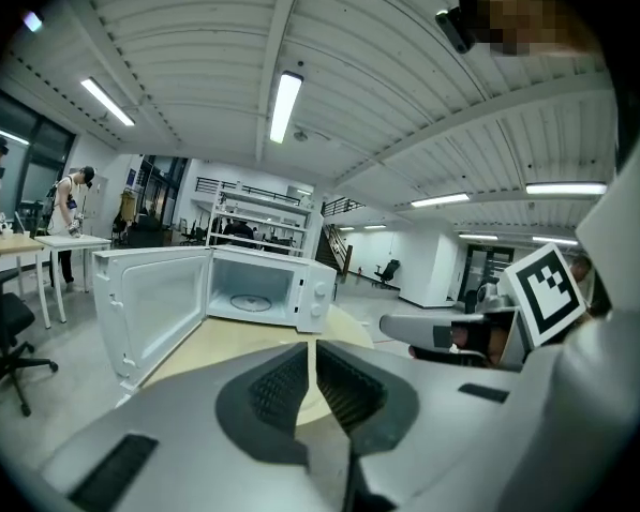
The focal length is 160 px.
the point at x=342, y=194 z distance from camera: 13.1 ft
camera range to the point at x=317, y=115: 6.0 ft
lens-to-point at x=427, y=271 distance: 15.0 ft
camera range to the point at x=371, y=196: 14.0 ft
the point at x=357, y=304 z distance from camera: 12.3 ft
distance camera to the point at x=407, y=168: 8.7 ft
